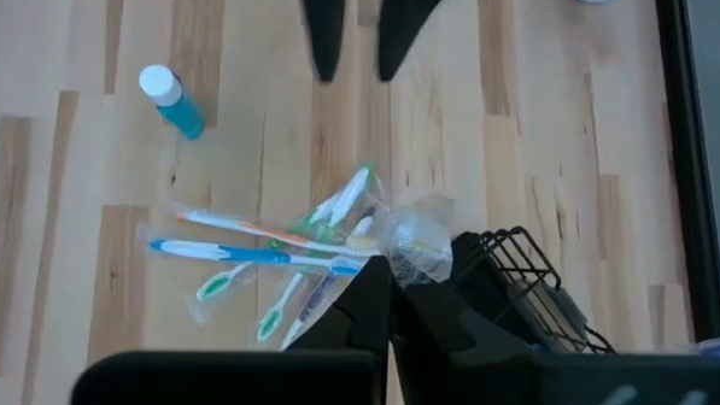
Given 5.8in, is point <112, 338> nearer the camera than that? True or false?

false

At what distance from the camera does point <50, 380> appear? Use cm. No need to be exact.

Looks like 30cm.

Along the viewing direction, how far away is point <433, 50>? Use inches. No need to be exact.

Estimated at 16in.

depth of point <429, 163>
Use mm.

It's about 390mm away.

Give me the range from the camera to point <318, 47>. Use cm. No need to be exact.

I'd say 13cm.

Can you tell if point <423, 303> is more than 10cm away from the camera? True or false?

false

